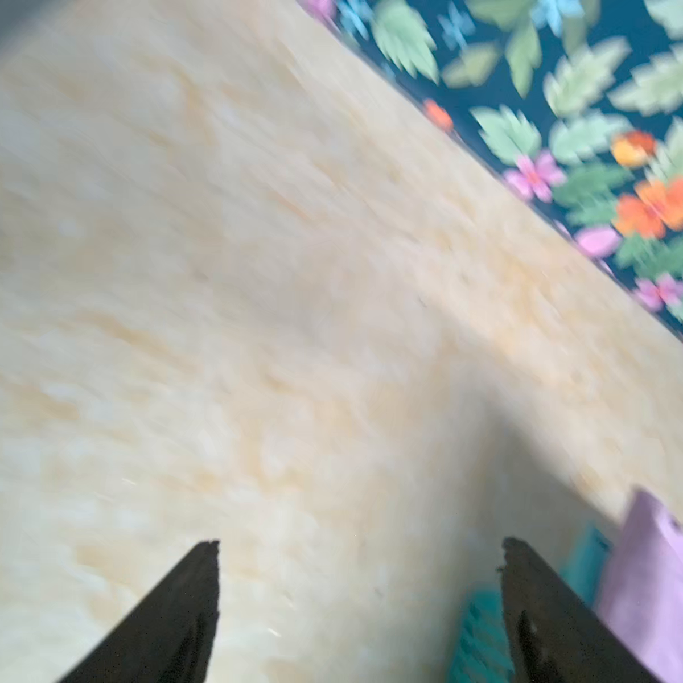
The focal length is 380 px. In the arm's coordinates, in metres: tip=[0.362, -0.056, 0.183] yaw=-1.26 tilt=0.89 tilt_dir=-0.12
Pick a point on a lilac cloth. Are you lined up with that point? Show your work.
Lilac cloth: at (667, 592)
Going straight down, the gripper lands at: (247, 507)
Offset right in the picture ≈ 0.206 m
Offset up in the picture ≈ -0.040 m
Picture right, in the arm's axes = (cos(yaw), sin(yaw)) = (cos(-1.26), sin(-1.26)) = (0.306, -0.952)
Picture up, in the arm's axes = (-sin(yaw), cos(yaw)) = (0.952, 0.306)
Move = offset right · picture right + offset up · picture up = 0.206 · (0.306, -0.952) + (-0.040) · (0.952, 0.306) = (0.025, -0.208) m
New position = tip + move = (0.362, -0.056) + (0.025, -0.208) = (0.387, -0.264) m
Distance to move = √(0.025² + (-0.208)²) = 0.209 m
Lined up (within 0.02 m)? 0.209 ≥ 0.02, so no
